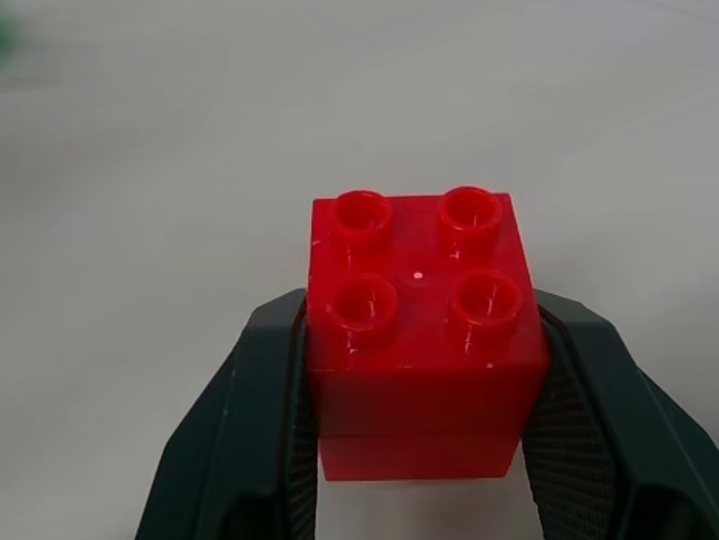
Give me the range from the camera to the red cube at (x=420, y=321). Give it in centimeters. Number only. 7.8
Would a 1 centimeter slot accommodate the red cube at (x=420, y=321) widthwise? No
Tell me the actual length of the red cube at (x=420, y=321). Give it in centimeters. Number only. 4.2
